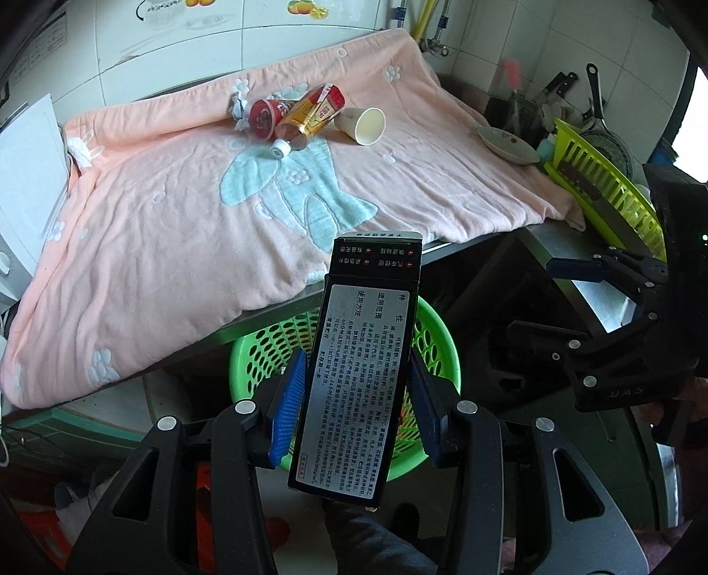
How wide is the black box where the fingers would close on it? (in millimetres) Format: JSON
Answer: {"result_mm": 42}
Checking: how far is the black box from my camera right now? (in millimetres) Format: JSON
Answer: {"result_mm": 110}
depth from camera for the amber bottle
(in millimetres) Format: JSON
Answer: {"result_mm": 383}
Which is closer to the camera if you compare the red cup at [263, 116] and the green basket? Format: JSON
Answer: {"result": "green basket"}
